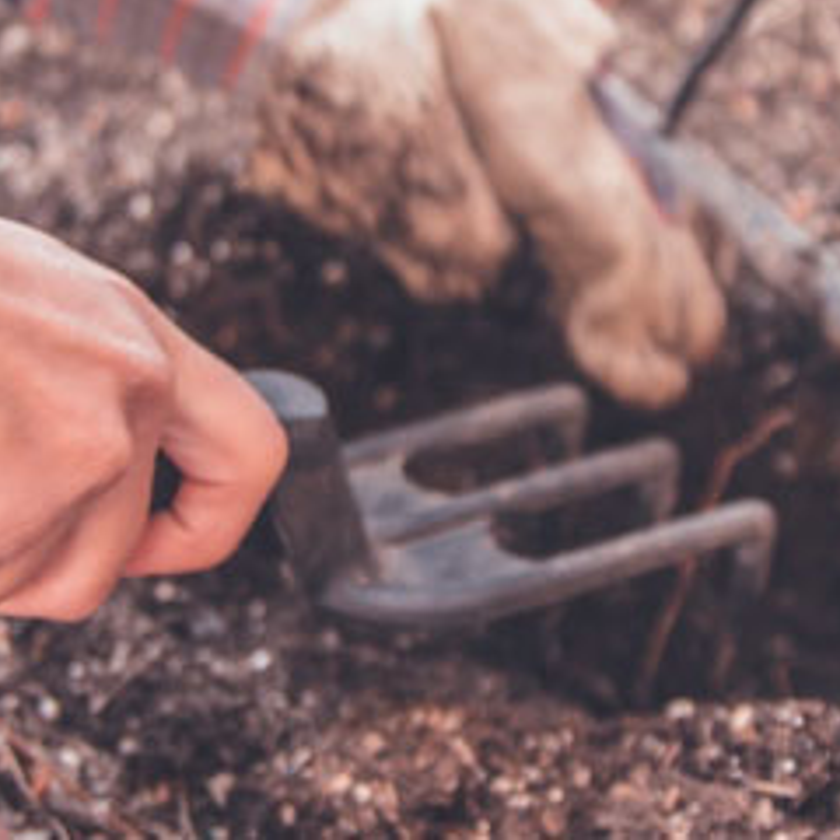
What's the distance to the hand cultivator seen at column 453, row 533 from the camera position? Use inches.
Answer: about 29.7 in
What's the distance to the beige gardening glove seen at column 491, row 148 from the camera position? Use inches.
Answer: about 31.9 in
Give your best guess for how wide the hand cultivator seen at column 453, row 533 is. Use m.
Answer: about 0.069 m
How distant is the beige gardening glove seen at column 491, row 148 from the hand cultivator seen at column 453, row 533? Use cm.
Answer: about 14.2 cm
